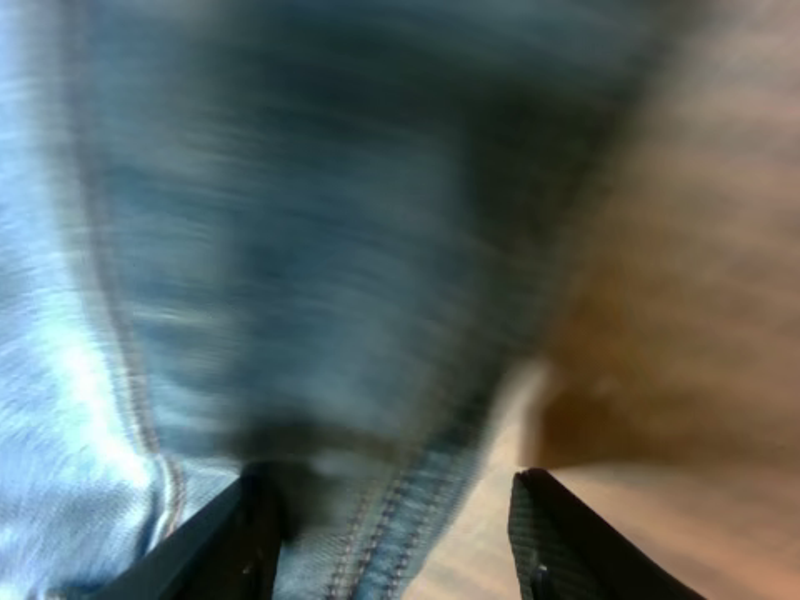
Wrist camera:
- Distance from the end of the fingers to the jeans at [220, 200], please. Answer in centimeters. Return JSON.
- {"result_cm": 6.3}
